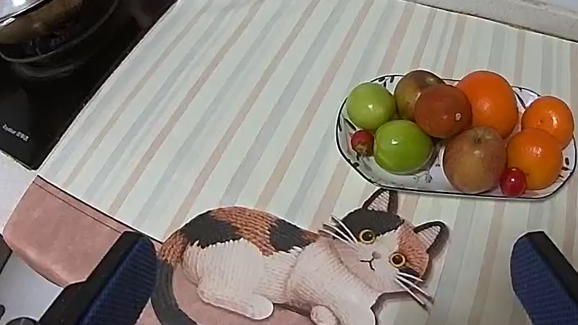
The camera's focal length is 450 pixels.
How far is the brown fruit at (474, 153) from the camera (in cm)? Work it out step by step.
True size ≈ 6.3 cm
Endpoints: (474, 128), (474, 193)
Apparent size = 193 − 128 = 65 px
Distance from the camera = focal length × true size / apparent size = 450 × 6.3 / 65 = 43.6 cm
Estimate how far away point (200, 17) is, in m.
0.680
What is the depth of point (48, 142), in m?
0.522
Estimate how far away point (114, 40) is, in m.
0.653
